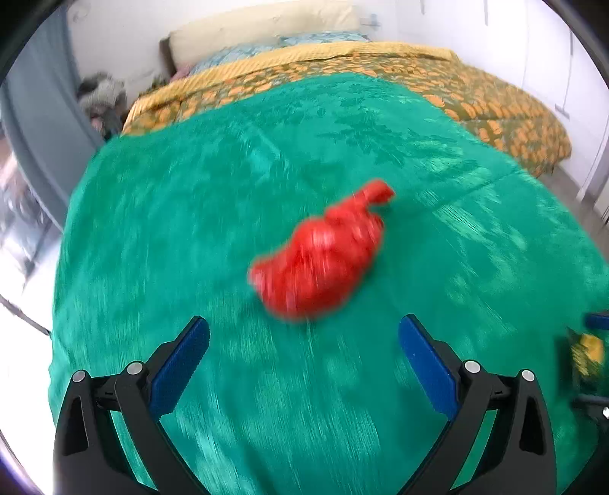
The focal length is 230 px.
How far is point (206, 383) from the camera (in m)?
0.12
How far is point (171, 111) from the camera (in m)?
0.50
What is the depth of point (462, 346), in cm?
11.1
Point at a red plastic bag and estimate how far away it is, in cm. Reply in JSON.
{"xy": [314, 273], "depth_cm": 12.2}
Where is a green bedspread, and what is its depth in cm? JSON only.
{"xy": [322, 406], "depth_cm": 10.6}
